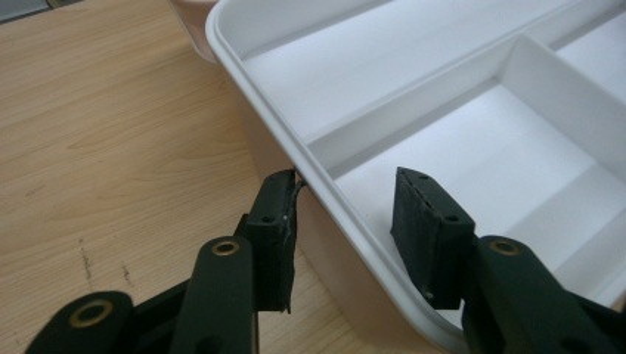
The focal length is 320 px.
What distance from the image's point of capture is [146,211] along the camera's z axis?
22.2 centimetres

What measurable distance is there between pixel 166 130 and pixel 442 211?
0.791ft

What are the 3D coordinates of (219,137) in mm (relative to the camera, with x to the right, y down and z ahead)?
(-74, -31, 254)

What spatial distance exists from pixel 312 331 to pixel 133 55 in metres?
0.285

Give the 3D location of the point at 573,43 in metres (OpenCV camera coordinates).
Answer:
(0.138, -0.070, 0.167)

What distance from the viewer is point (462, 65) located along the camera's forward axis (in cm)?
13.2

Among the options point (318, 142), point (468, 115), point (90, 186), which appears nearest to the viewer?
point (318, 142)

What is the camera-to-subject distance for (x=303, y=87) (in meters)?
0.136

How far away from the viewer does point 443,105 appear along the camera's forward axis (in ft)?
0.439

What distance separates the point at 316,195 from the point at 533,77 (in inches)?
4.86

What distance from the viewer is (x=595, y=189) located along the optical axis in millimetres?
112

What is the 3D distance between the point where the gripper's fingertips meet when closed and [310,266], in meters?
0.108

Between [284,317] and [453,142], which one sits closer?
[453,142]

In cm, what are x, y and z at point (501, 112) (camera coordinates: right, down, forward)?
(8.1, -2.7, 13.6)

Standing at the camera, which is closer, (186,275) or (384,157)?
(384,157)

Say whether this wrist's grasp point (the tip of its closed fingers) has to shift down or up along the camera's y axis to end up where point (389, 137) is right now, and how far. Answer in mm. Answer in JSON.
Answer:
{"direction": "up", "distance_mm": 21}

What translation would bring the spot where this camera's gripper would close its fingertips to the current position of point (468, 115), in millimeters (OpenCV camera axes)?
(54, -32, 20)

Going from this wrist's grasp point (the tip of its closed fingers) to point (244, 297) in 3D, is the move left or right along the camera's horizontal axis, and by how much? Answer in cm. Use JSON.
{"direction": "left", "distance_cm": 2.2}

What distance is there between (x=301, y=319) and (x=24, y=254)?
184mm

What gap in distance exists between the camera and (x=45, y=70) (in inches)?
11.18

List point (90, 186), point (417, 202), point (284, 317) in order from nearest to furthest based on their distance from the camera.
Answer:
point (417, 202) → point (284, 317) → point (90, 186)

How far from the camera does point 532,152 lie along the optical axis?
12.3cm

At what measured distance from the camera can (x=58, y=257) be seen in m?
0.205

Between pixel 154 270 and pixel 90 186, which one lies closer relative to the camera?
pixel 154 270

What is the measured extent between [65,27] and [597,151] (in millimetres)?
423

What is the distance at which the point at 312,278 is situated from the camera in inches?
8.05
